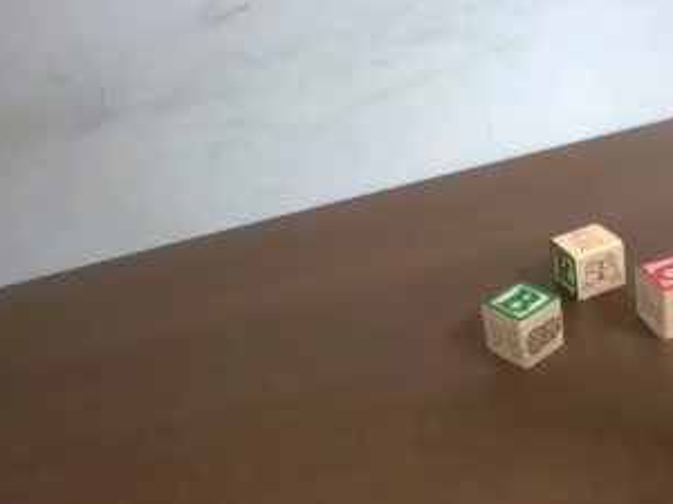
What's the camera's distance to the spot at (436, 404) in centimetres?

Approximately 37.3 centimetres

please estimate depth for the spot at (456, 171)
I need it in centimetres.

Approximately 62.9 centimetres

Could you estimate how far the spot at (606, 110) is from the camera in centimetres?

Approximately 61.2 centimetres

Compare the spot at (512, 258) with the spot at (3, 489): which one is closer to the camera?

The spot at (3, 489)

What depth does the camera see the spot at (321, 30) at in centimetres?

Approximately 57.1 centimetres

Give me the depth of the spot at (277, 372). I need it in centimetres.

Approximately 43.3 centimetres

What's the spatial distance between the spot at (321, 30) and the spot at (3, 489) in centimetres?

Approximately 38.8 centimetres

